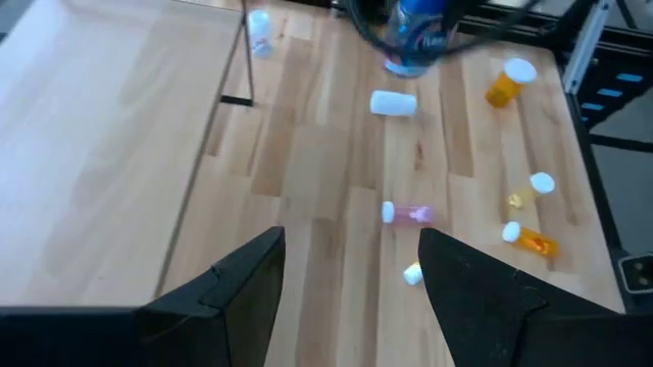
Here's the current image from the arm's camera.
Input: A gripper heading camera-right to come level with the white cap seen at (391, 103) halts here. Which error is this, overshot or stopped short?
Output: stopped short
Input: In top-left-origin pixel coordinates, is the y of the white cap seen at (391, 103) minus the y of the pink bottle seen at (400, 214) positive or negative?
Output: negative
